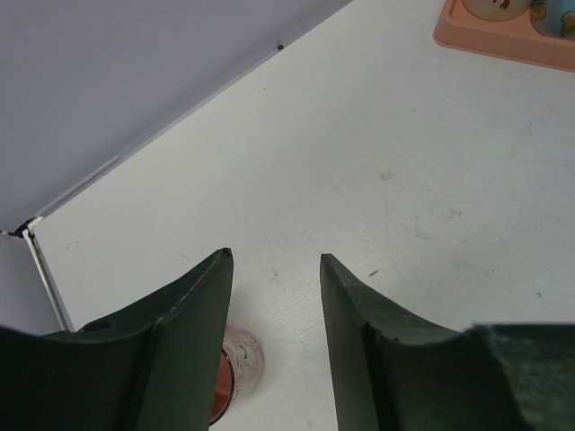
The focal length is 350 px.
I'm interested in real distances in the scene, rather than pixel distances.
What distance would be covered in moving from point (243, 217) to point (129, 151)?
0.733 feet

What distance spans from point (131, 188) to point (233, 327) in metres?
0.264

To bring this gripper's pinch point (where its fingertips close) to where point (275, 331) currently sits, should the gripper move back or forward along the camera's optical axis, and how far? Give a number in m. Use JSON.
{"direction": "forward", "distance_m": 0.296}

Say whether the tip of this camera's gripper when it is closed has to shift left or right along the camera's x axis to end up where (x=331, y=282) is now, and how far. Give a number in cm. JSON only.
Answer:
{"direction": "right", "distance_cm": 1.9}

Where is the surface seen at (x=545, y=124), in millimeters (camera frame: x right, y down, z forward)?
(328, -120, 441)

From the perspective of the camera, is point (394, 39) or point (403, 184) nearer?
point (403, 184)

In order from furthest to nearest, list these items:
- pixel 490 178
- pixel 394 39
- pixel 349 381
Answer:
pixel 394 39 > pixel 490 178 > pixel 349 381

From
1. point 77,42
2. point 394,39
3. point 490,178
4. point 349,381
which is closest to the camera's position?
point 349,381

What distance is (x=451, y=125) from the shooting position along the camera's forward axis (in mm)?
464

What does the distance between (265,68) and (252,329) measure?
15.02 inches

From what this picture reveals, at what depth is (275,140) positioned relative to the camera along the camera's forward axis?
0.507m

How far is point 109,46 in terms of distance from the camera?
40.2cm

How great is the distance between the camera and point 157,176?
53.1 cm

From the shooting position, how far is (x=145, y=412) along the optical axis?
68 millimetres

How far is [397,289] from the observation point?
1.408ft

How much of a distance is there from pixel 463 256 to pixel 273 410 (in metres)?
0.295

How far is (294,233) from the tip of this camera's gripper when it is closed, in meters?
0.321

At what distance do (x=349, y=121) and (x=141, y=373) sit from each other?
475mm

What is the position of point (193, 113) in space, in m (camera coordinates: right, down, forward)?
(-0.143, -0.164, 0.546)

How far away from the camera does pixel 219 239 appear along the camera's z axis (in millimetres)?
489

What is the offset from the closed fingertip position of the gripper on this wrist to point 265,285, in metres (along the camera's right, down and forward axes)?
(-0.021, 0.069, 0.312)

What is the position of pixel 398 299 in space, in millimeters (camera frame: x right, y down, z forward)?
(136, 97, 426)

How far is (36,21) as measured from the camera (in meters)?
0.339

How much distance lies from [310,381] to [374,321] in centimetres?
38.7

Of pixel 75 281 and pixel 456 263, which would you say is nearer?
pixel 456 263

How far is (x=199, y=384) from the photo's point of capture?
0.332 ft
